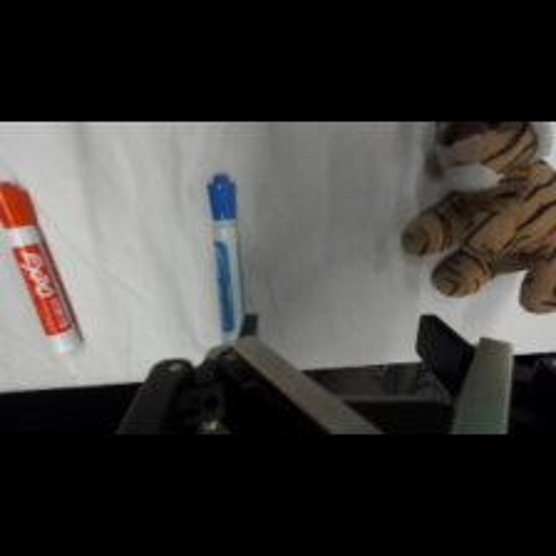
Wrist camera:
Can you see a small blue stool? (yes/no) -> no
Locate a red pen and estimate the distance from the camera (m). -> (38,281), 0.210 m
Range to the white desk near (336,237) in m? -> 0.229 m
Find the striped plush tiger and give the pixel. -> (497,212)
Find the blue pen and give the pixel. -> (224,254)
